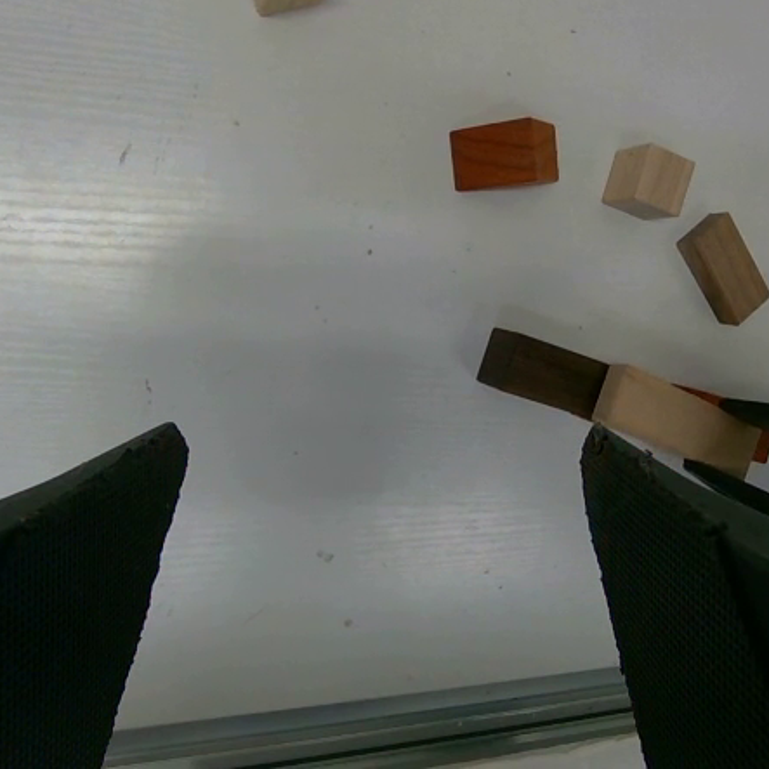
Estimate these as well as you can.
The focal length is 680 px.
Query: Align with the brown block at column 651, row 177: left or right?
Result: Right
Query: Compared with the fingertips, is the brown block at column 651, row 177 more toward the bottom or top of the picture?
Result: Top
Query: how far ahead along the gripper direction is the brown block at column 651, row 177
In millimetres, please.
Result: ~206 mm
